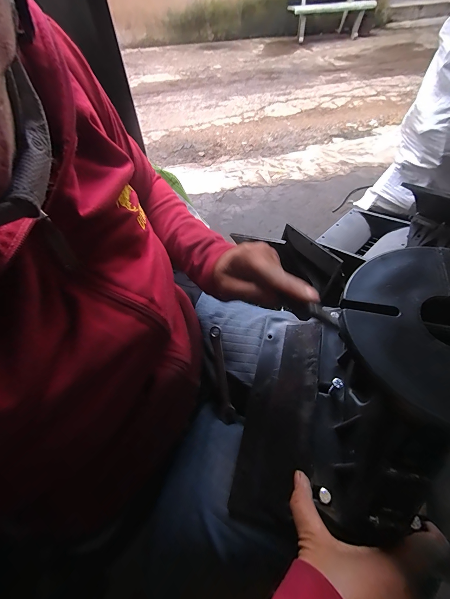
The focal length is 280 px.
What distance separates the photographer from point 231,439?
0.348m

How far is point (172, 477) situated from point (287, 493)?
0.131 m

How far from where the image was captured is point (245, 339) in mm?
407

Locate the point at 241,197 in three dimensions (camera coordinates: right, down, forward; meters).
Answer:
(0.085, -0.534, 1.449)

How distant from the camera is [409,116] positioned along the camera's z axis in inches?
42.72

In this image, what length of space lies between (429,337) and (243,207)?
1372 millimetres

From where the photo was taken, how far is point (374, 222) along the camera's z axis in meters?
0.978

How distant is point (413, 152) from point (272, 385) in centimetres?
122.9

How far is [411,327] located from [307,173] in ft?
5.322

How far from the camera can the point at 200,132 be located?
225.0cm

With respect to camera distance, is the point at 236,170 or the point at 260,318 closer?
the point at 260,318

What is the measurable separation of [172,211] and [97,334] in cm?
23.7

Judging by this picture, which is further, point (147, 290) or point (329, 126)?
point (329, 126)

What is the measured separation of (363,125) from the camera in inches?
86.91

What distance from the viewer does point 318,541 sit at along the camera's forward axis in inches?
7.82

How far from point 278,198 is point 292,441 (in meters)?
1.318

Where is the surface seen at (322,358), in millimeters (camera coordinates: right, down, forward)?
(107, 64, 302)

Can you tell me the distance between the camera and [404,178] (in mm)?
1174

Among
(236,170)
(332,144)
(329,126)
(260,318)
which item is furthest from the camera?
(329,126)

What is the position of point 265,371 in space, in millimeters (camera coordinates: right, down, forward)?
(55, 97, 373)

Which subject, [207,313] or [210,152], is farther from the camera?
[210,152]

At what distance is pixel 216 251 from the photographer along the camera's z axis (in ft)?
1.020

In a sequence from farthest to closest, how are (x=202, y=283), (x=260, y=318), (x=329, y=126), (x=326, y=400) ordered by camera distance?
(x=329, y=126), (x=260, y=318), (x=202, y=283), (x=326, y=400)
